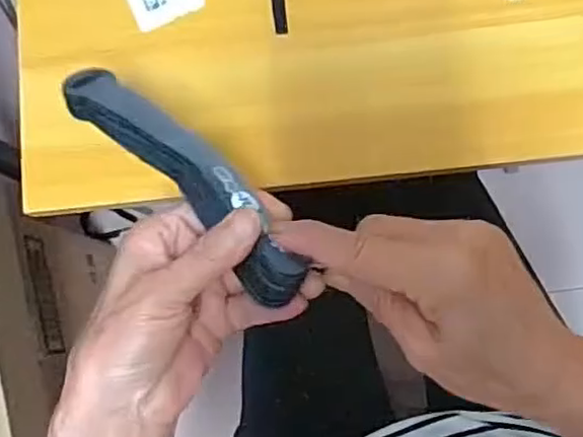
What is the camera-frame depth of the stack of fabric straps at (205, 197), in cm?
31.9
